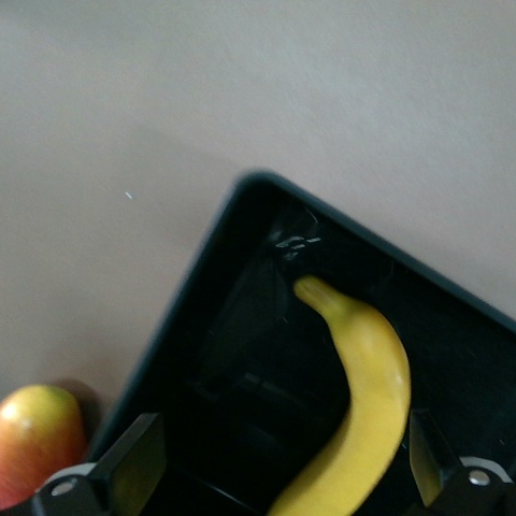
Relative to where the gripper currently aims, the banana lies 2.2 centimetres right and 8.2 centimetres down.
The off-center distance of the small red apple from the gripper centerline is 16.9 centimetres left.
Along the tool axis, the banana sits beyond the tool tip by 8.6 centimetres.
